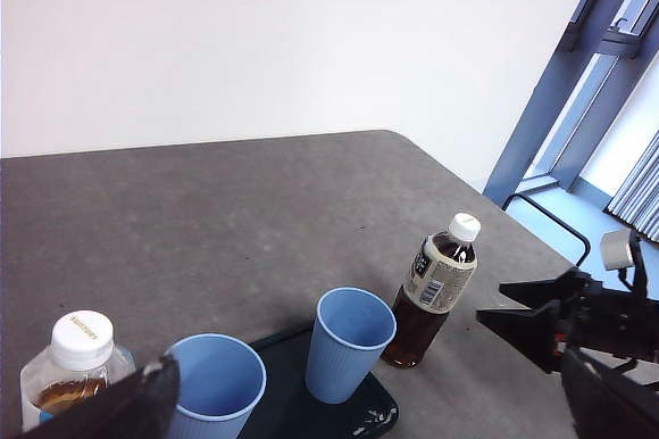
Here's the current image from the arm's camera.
Pulling the white cap at (82, 341) to centre it in the picture: is the leading edge its left or right side?
Answer:
Right
Which would less easily pass through a narrow gap, the bottle at (445, 262) or the white cap at (82, 341)?
Answer:
The bottle
Which sideways nudge to the white cap at (82, 341) is the risky one with the bottle at (445, 262) nearby, left or right from the camera's view?
Answer:
Right
Would the claim that the white cap at (82, 341) is larger than the bottle at (445, 262) be incorrect for the real objects?
Answer:
Yes
